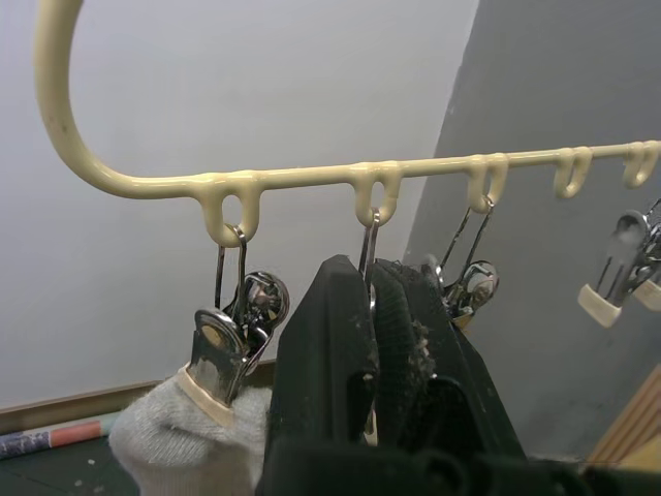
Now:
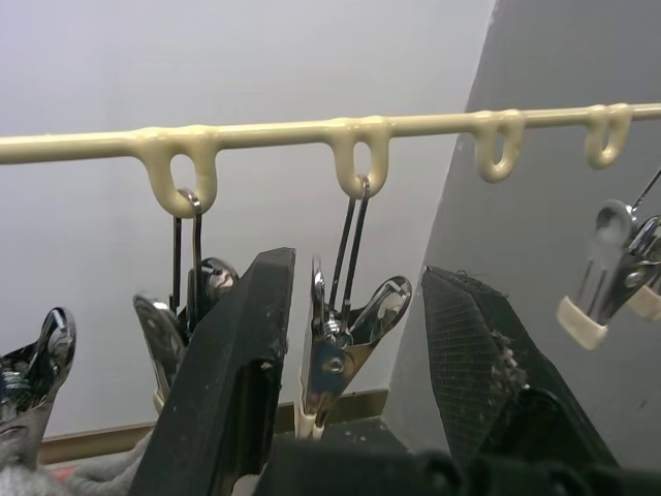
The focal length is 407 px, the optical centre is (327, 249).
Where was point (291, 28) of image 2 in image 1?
out of view
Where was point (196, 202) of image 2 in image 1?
moved
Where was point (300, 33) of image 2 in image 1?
out of view
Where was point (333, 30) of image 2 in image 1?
out of view
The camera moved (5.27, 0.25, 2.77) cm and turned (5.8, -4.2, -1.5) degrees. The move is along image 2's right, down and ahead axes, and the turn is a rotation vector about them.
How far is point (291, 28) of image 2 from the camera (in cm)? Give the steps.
Same point in image 1: out of view, so can't triangulate
Estimated depth ≈ 53.4 cm
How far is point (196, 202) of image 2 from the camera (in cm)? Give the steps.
Same point in image 1: it moved, so can't triangulate
Estimated depth ≈ 12.3 cm
